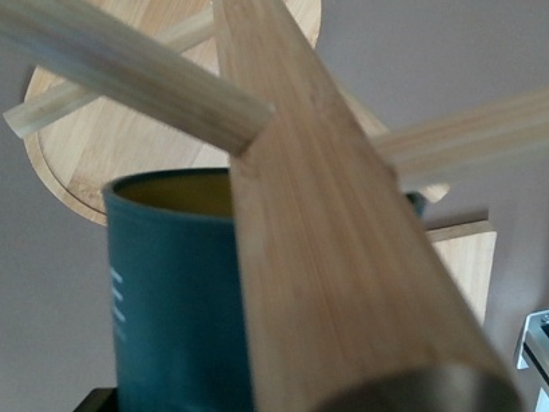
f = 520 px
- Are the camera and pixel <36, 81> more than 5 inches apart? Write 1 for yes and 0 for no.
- 1
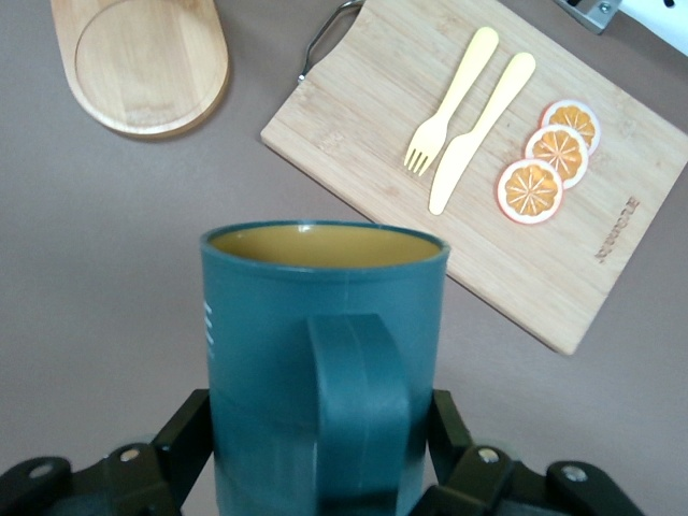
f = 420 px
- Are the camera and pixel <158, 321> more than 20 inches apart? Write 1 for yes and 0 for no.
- 0
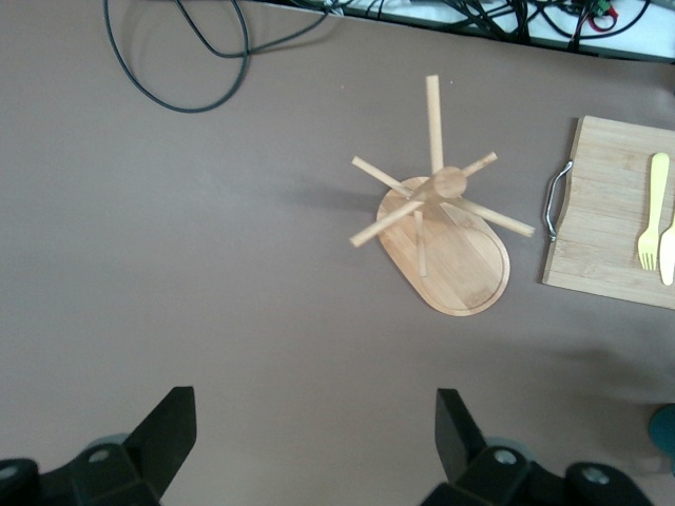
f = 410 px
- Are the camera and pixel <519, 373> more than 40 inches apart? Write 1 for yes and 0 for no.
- 0
